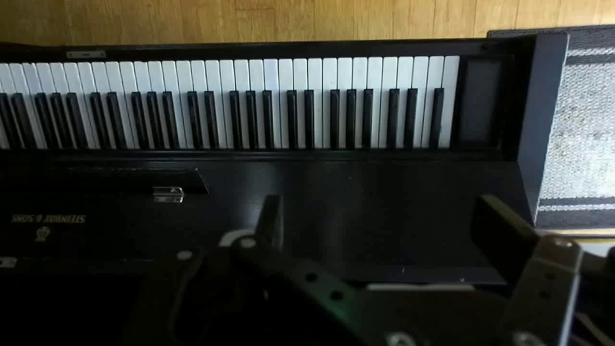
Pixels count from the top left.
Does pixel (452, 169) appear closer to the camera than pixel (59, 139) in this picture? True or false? True.
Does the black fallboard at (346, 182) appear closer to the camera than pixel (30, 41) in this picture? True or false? True.
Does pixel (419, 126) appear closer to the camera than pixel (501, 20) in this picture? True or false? True.
